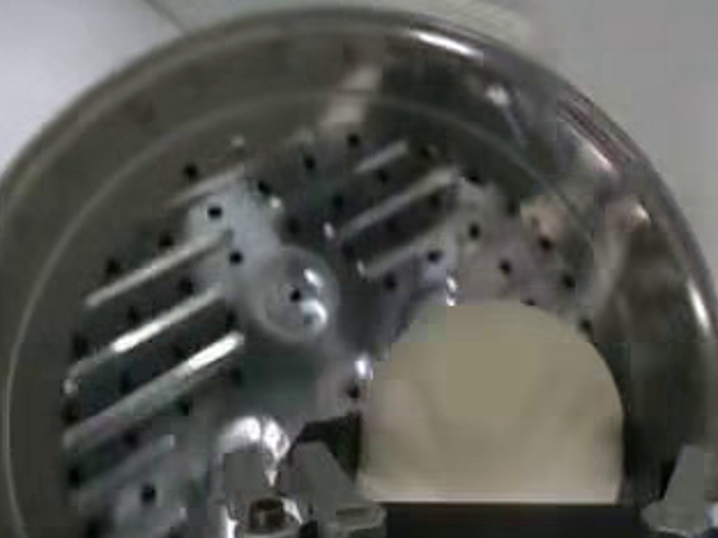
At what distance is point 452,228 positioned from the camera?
0.361m

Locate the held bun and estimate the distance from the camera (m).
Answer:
(489, 408), 0.221 m

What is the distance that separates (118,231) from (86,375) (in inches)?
2.48

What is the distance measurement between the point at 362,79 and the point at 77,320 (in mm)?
161

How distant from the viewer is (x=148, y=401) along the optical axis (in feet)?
1.109

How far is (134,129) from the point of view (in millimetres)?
320

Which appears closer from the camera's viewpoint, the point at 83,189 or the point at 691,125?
the point at 83,189

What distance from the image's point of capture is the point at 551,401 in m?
0.222

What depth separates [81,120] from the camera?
28.2 centimetres

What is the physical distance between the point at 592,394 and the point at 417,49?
166 millimetres

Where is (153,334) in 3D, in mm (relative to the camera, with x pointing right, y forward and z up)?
(-88, 342, -28)

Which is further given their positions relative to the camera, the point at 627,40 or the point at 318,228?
the point at 627,40

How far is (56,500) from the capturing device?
323 mm

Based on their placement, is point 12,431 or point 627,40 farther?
point 627,40

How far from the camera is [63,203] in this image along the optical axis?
1.024ft

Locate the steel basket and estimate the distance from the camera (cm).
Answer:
[173,380], 34.1 cm

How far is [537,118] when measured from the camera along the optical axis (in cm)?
32.2

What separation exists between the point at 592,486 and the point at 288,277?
178 millimetres

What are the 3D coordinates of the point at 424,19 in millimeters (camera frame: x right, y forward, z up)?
(28, 311, 104)
